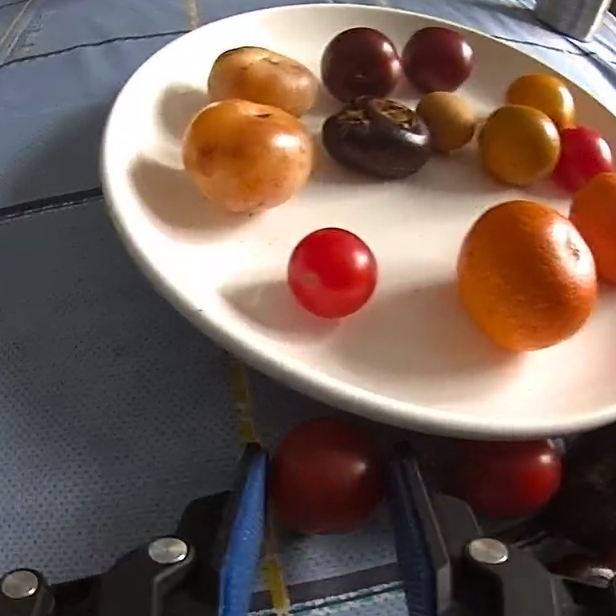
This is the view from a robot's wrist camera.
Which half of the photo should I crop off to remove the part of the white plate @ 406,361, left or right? right
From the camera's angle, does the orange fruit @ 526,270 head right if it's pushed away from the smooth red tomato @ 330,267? yes
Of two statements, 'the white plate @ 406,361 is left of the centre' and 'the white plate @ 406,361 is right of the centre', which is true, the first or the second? the second
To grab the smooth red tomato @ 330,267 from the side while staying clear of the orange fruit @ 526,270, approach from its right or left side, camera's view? left
